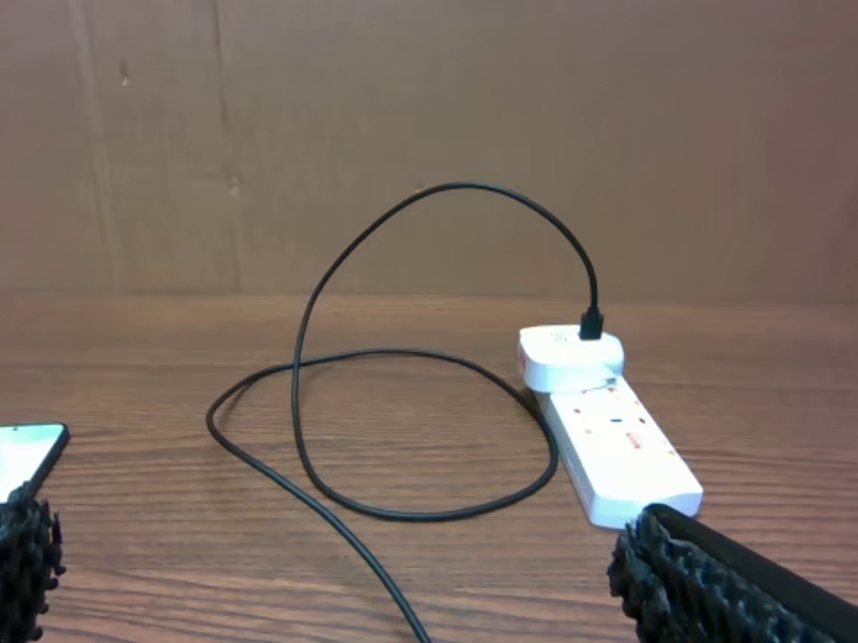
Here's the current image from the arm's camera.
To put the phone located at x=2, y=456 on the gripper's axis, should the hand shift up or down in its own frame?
down
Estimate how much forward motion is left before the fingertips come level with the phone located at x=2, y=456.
about 9.3 inches
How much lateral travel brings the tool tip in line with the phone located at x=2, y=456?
left 9.2 inches
